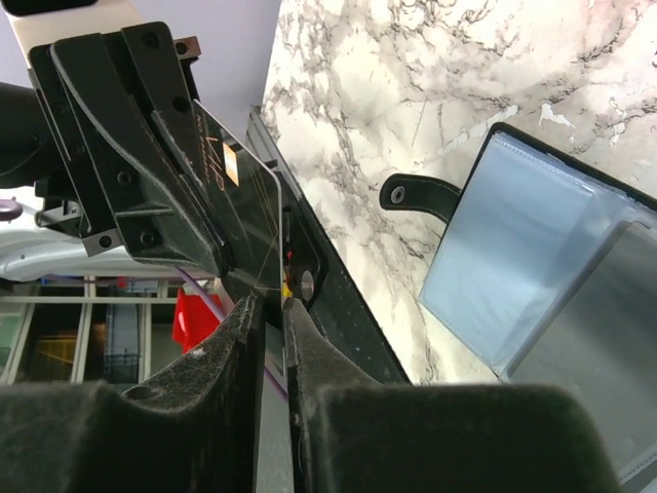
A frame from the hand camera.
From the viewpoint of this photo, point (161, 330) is two hundred fifty-four centimetres away.
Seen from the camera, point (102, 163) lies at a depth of nineteen centimetres.
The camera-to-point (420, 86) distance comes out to twenty-nine centimetres.
